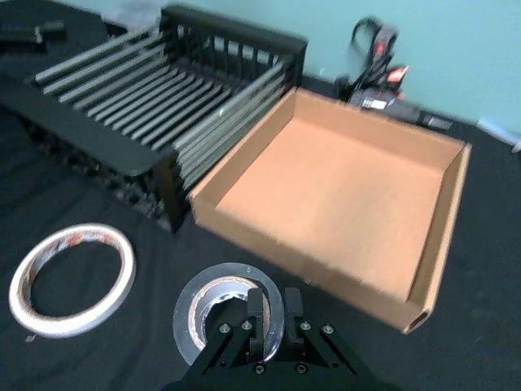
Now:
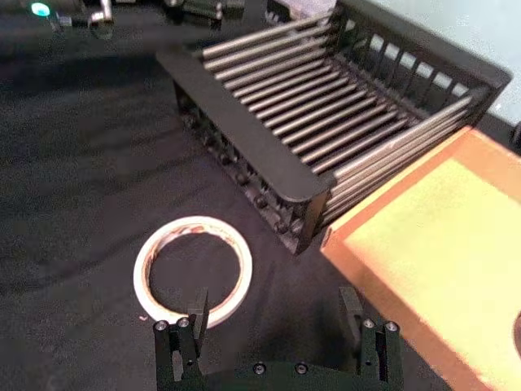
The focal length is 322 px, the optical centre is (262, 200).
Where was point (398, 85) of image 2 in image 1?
[235, 70]
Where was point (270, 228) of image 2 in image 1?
[146, 217]
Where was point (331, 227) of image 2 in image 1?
[192, 194]
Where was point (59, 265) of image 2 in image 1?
out of view
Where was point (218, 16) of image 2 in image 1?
[39, 41]
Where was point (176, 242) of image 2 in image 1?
[55, 258]
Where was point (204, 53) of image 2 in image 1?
[37, 78]
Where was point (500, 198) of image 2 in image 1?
[336, 138]
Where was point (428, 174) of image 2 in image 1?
[277, 136]
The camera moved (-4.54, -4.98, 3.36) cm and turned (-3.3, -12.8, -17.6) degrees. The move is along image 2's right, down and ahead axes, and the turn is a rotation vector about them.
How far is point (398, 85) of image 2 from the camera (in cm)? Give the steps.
In image 1: (235, 70)
Lens distortion: small
Corrected for the turn = (235, 70) rotated by (3.3, 12.8, 17.6) degrees = (352, 54)
Shift in x = 352 - 398 = -46 px
Pixels from centre = 352 - 262 = 90 px
Depth = (focal length × move right - pixels from centre × move ahead) / shift = (322 × (-4.54) - 90 × 3.36) / (-46) = (-1461.88 - 302.4) / (-46) = -1764.28 / (-46) = 38.4 cm
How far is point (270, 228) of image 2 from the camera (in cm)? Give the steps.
In image 1: (146, 217)
Lens distortion: small
Corrected for the turn = (146, 217) rotated by (3.3, 12.8, 17.6) degrees = (224, 175)
Shift in y = 175 - 228 = -53 px
Pixels from centre = 175 - 200 = -25 px
Depth = (focal length × move down - pixels from centre × move ahead) / shift = (322 × (-4.98) - (-25) × 3.36) / (-53) = (-1603.56 - (-84)) / (-53) = -1519.56 / (-53) = 28.7 cm
